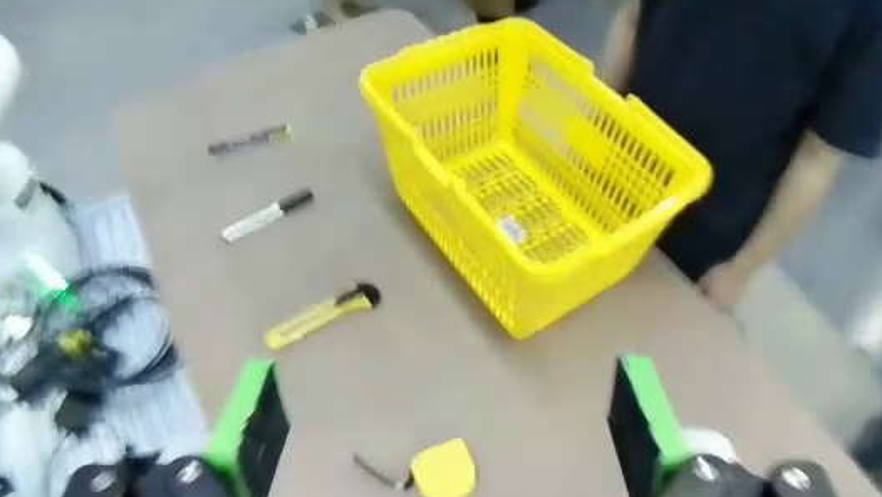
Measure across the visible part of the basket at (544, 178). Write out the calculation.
True span ≈ 27.6 cm
Opposite edges: (426, 229), (603, 84)
Apparent span = √((603 - 426)² + (229 - 84)²) = 229 px
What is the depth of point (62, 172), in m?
2.080
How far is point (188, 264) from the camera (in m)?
0.739
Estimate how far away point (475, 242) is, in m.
0.634
